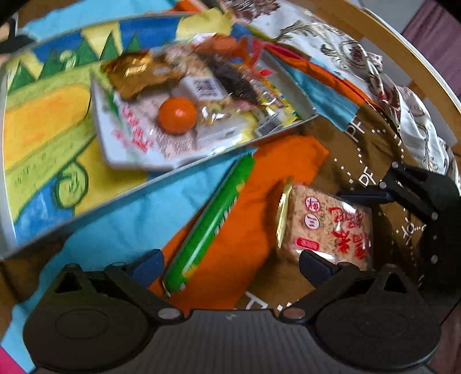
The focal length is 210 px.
[INFO] the green sausage stick at (209, 219) width estimate: 1.9 centimetres
[INFO] the green sausage stick at (209, 219) depth (from camera): 16.7 centimetres
